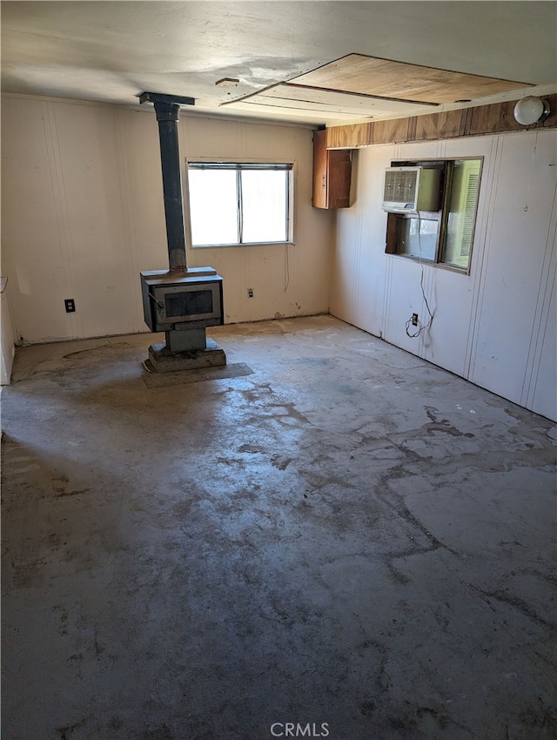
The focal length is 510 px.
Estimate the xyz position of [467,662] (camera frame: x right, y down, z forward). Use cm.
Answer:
(75, 115, 201)

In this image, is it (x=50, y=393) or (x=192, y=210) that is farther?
(x=192, y=210)

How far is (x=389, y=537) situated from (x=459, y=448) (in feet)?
3.83

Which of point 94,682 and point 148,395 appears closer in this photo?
point 94,682

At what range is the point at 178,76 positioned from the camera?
3418 millimetres

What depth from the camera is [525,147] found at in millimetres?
3922

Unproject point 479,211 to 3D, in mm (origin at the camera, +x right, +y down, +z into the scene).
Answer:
(1740, -1378, 4434)

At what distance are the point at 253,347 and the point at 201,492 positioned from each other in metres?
2.83

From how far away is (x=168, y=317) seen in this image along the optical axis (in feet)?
15.5

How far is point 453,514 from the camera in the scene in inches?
114

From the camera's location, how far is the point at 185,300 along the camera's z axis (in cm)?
475

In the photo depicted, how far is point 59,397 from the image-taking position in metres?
4.38

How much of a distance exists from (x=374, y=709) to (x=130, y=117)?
226 inches

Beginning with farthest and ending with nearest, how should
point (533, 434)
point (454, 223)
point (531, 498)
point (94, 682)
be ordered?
point (454, 223), point (533, 434), point (531, 498), point (94, 682)

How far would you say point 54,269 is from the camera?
5590 millimetres

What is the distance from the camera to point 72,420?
398 cm

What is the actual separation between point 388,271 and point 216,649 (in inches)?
181

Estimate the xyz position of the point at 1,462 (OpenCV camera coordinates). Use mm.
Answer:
(-1827, 611, 3369)

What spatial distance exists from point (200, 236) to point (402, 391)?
10.5 ft

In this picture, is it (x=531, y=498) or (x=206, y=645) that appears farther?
(x=531, y=498)

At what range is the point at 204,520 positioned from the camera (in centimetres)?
282

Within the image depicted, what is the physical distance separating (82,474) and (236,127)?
4.50m

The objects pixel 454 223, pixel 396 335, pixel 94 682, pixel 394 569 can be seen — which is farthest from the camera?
pixel 396 335
